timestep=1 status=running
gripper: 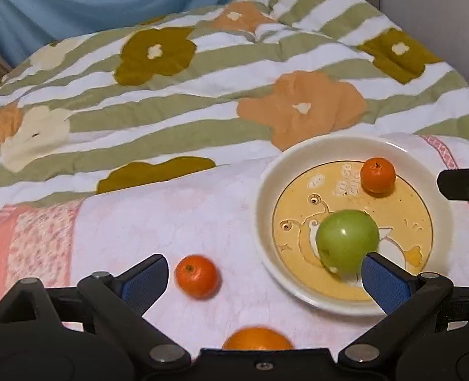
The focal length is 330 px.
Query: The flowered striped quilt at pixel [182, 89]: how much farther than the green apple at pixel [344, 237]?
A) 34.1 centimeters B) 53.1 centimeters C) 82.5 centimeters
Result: B
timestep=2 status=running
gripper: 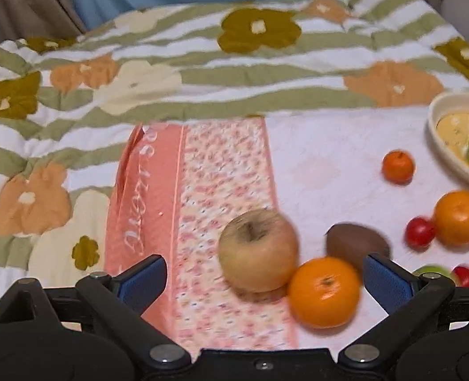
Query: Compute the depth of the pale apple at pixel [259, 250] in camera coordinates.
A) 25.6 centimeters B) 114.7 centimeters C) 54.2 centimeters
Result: A
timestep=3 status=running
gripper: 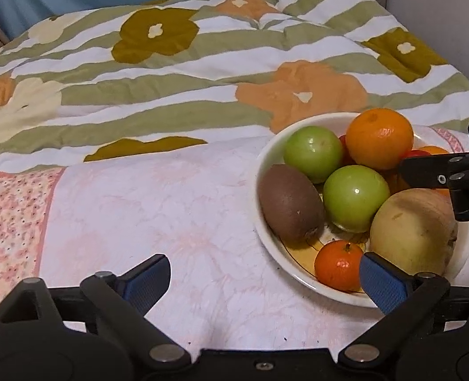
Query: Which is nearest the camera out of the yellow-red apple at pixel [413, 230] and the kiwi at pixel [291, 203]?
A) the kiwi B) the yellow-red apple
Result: B
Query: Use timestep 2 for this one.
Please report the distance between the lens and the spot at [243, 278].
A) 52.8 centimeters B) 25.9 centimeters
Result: B
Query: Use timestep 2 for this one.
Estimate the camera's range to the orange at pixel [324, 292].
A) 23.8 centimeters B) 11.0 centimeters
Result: A
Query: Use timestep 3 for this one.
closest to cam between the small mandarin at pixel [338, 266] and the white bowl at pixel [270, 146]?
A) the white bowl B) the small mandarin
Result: B
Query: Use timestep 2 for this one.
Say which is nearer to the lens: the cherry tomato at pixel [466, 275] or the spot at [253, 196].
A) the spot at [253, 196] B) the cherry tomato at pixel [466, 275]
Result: B
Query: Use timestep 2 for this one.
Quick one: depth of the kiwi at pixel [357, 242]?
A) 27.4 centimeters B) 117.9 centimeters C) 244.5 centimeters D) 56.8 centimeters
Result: A
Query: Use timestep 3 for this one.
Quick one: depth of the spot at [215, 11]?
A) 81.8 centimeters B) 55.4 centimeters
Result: A
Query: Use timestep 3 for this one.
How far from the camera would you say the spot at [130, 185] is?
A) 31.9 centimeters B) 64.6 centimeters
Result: A
